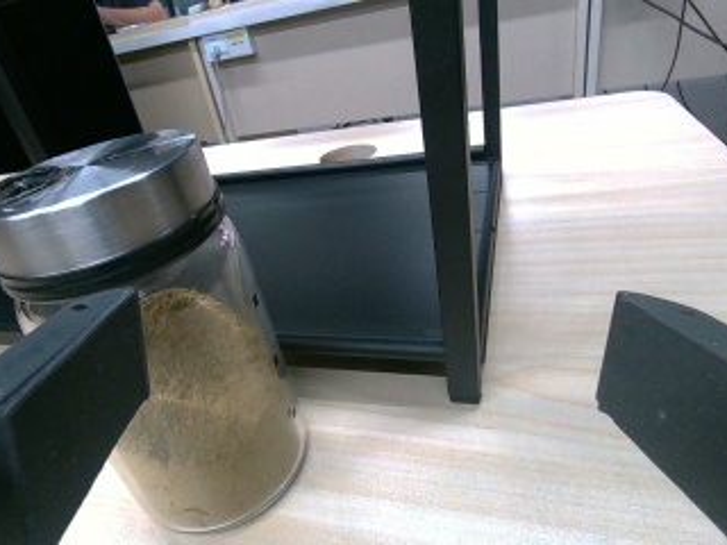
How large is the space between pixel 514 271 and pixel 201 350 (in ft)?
0.415

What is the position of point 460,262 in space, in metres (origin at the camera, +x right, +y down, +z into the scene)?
(0.021, -0.002, 0.109)

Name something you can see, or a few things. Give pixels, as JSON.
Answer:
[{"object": "brown jar", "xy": [160, 375]}]

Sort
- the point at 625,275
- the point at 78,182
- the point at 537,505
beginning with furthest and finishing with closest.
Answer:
1. the point at 625,275
2. the point at 537,505
3. the point at 78,182

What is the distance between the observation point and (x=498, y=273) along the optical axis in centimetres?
18.4

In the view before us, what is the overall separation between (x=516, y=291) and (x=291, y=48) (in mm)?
1293

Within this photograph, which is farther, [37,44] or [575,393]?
[37,44]

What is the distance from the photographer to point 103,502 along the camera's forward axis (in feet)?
0.407

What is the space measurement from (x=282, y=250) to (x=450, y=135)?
118 mm

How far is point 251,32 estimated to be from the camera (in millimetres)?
1289

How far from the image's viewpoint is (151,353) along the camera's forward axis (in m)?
0.086

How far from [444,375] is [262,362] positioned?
0.059 meters

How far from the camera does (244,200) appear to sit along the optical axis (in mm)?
258

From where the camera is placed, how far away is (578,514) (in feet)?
0.342

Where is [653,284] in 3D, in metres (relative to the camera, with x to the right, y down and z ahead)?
(0.093, 0.004, 0.166)

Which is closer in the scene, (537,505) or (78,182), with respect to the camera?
(78,182)

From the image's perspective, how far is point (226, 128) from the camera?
1454mm

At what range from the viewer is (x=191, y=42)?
1325mm
